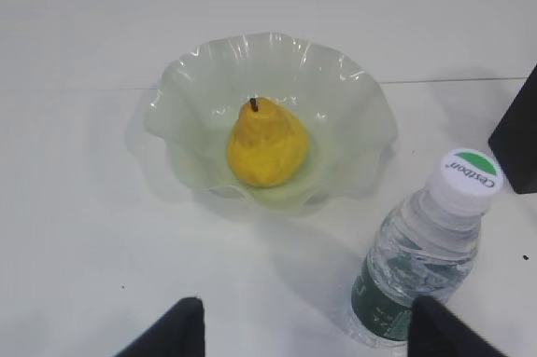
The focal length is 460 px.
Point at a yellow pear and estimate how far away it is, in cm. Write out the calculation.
Location: (266, 145)
Opposite edges: (250, 186), (284, 108)
Span in pixels = √((284 − 250)² + (186 − 108)²) = 85 px
True span ≈ 7.2 cm
Distance = focal length × true span ÷ span in pixels = 460 × 7.2 ÷ 85 = 39.0 cm
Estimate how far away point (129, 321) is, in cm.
34.0
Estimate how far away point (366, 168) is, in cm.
40.3
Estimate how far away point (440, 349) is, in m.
0.097
